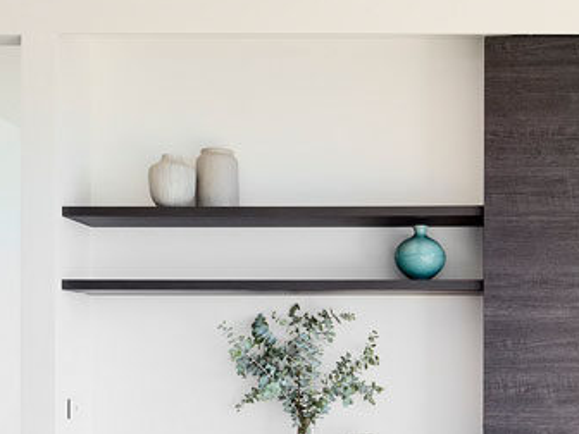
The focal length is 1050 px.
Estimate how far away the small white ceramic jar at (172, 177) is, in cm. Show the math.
Endpoints: (172, 154), (172, 207)
True size: about 18.2 cm
Size in pixels = 207 - 154 = 53 px
Depth = focal length * true size / size in pixels = 1050 * 18.2 / 53 = 360.6 cm
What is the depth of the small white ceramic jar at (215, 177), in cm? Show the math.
Endpoints: (217, 147), (217, 207)
True size: about 20.6 cm
Size in pixels = 207 - 147 = 60 px
Depth = focal length * true size / size in pixels = 1050 * 20.6 / 60 = 360.5 cm
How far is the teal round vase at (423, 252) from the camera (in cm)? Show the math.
Endpoints: (420, 224), (420, 281)
True size: about 19.0 cm
Size in pixels = 281 - 224 = 57 px
Depth = focal length * true size / size in pixels = 1050 * 19.0 / 57 = 350.0 cm
